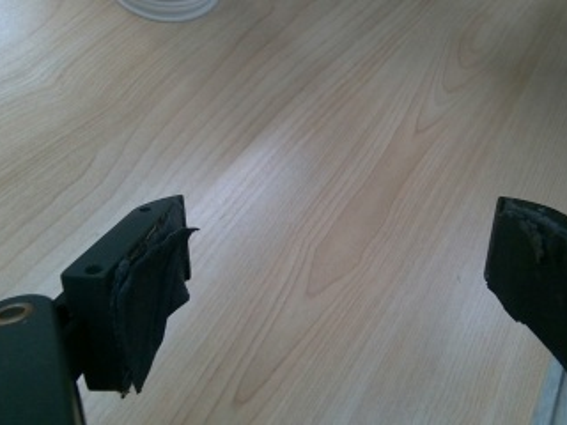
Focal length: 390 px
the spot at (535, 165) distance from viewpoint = 0.248 m
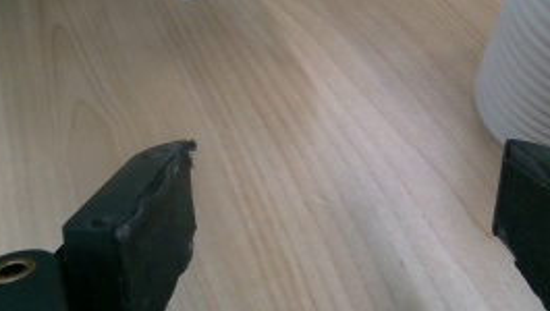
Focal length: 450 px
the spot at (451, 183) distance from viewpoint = 0.173 m
